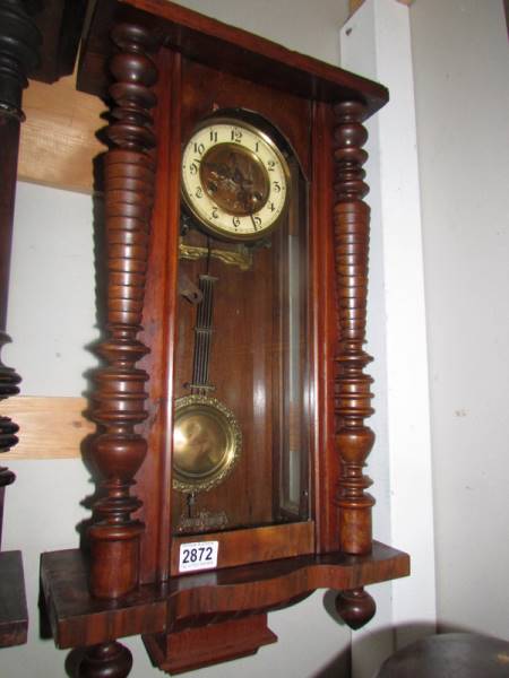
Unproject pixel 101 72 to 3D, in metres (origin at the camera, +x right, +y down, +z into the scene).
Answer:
(-0.23, -0.40, 0.74)

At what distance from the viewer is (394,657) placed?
2.01ft

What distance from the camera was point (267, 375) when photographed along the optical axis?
0.82 metres

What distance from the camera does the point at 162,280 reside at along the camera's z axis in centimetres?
65

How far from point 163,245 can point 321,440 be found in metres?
0.37

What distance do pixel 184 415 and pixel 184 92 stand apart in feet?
1.55

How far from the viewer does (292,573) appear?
66 cm

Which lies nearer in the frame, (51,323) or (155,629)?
(155,629)

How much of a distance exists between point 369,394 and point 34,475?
1.73ft

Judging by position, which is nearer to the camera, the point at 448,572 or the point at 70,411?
the point at 70,411

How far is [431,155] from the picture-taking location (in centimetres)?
102

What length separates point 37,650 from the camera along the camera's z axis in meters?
0.75

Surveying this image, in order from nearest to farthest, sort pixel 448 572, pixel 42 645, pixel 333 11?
pixel 42 645
pixel 448 572
pixel 333 11

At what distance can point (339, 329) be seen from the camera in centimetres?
78

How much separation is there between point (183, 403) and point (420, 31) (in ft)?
3.12

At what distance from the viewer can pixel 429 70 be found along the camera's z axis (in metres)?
1.05

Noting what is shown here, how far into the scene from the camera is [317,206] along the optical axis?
2.62ft

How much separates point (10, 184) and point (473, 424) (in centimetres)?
82

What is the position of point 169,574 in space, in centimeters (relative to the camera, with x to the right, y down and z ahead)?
(-11, 29, 62)

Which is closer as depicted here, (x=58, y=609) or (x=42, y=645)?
(x=58, y=609)

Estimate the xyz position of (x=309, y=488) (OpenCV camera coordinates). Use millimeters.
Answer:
(83, 227, 756)

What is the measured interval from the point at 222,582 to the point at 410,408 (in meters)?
0.51

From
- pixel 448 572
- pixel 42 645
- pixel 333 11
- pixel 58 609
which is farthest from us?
pixel 333 11
